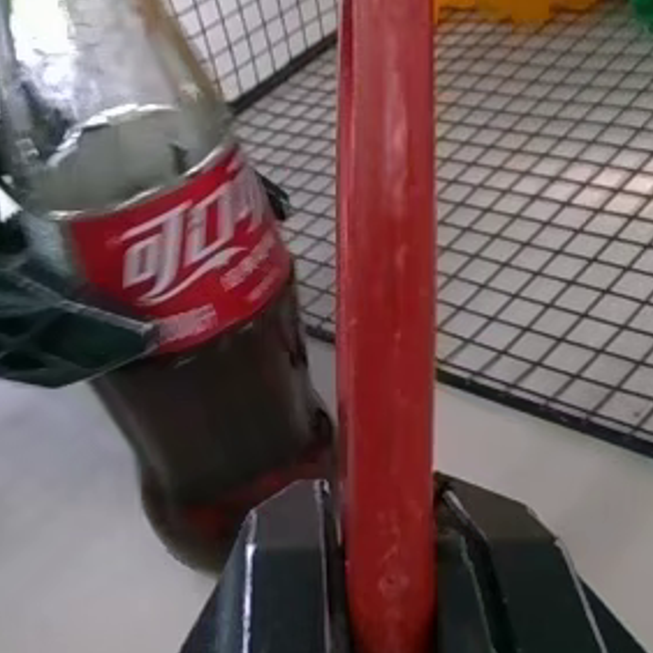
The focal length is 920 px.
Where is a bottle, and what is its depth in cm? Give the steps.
Location: (137, 188)
Edge pixels: (31, 241), (241, 151)
Apparent size = √((241 - 31)² + (241 - 151)²) = 228 px
True size ≈ 4.7 cm
Depth = focal length · true size / apparent size = 920 · 4.7 / 228 = 19.0 cm
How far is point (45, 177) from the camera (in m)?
0.18
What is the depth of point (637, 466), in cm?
23.3
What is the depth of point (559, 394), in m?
0.26
